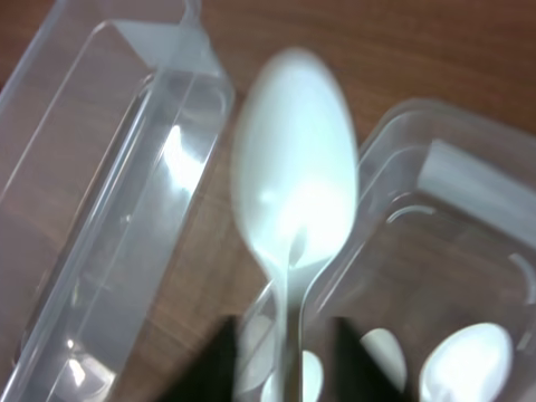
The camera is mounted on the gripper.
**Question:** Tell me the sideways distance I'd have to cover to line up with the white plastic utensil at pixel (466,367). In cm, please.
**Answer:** Right 10.3 centimeters

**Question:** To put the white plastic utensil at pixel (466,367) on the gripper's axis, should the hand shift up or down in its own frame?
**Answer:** Down

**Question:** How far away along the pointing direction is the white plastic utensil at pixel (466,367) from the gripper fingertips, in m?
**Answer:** ~0.076 meters

